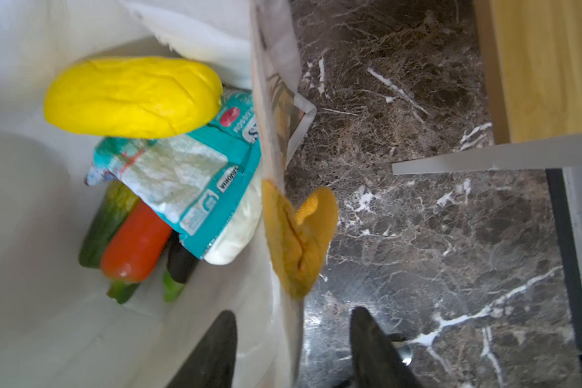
1. The white grocery bag at (27,312) or the yellow fruit at (149,98): which one is nearer the camera?
The yellow fruit.
2. how long is the yellow fruit at (149,98)
[inches]
4.5 inches.
3. How far is the carrot at (131,254) from the white grocery bag at (27,312) (inches)?
2.9 inches.
